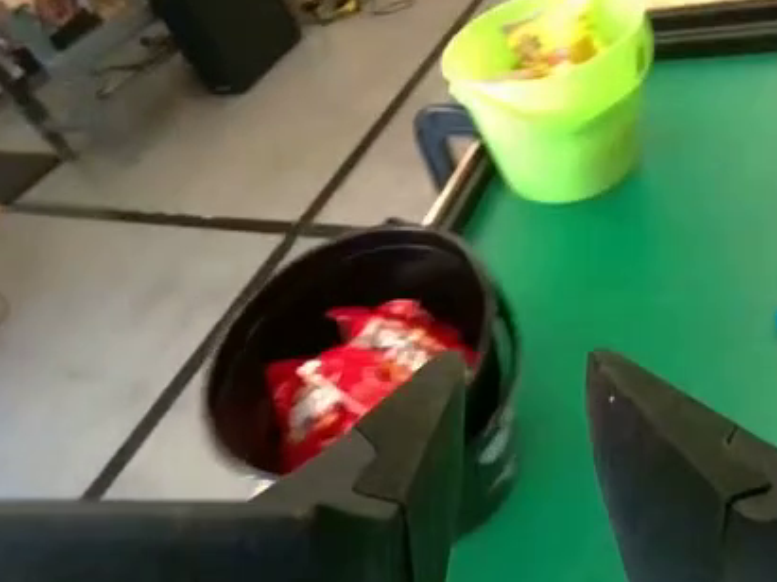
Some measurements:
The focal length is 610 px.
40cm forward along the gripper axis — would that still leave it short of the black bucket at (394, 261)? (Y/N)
N
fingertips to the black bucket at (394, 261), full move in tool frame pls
Left 5.6cm, down 5.3cm, forward 22.0cm
